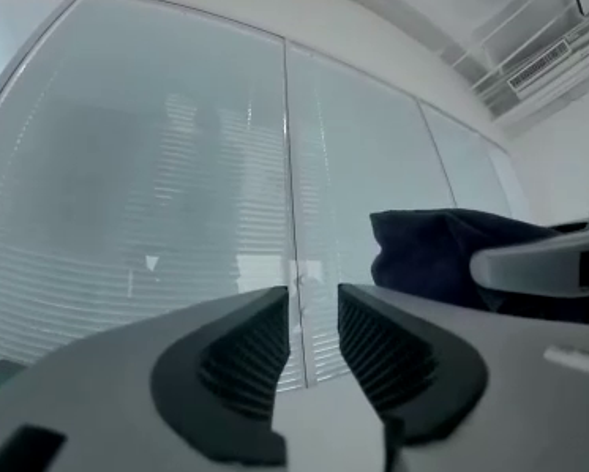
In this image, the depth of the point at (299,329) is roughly 29.0 inches.
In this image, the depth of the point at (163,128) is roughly 26.7 inches.
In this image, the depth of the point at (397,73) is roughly 57.8 inches.
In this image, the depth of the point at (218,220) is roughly 27.8 inches.
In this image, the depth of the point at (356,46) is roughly 51.6 inches.
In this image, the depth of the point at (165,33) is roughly 28.5 inches.
